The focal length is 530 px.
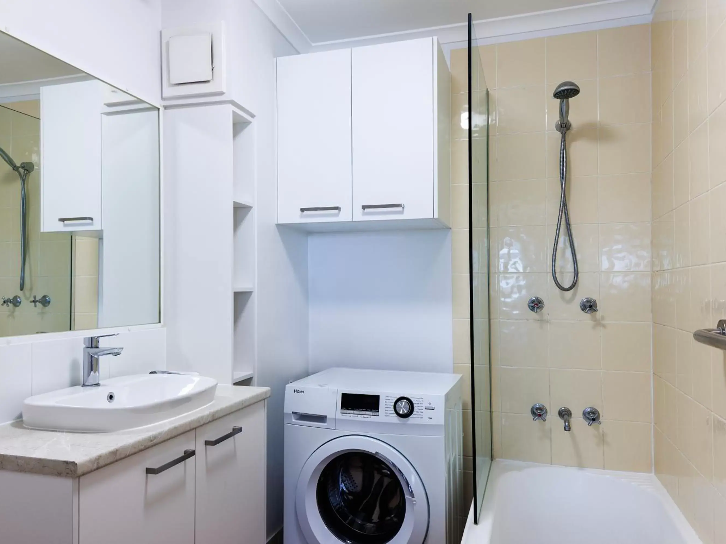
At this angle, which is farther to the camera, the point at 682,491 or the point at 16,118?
the point at 682,491

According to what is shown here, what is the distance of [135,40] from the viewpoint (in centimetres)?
200

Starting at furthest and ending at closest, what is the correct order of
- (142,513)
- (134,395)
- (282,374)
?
(282,374)
(134,395)
(142,513)

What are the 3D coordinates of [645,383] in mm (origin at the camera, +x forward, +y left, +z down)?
(2355, -1236, 488)

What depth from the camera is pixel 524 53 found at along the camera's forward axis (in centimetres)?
256

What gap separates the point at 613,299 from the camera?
2404 millimetres

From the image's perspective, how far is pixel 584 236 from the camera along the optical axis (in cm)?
245

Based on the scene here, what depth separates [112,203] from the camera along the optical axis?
6.32ft

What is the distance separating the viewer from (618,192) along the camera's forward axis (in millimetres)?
2406

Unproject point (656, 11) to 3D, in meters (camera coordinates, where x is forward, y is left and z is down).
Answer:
(2.29, -1.25, -1.10)

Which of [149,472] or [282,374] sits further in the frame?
[282,374]

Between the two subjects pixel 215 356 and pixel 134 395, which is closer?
pixel 134 395

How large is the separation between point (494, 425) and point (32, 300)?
1.99 meters

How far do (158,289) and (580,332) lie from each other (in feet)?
6.08

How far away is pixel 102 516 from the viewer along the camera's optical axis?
120 centimetres

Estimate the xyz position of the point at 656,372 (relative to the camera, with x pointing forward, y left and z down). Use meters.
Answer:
(2.27, -1.24, 0.43)

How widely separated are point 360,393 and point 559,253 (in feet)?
3.75

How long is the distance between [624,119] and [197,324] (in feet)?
6.74

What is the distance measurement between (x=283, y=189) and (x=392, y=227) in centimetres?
56

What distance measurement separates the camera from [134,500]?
1.30 m

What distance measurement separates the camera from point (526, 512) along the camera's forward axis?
88.3 inches

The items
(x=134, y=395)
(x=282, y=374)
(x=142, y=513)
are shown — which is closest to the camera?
(x=142, y=513)

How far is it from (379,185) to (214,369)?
40.6 inches
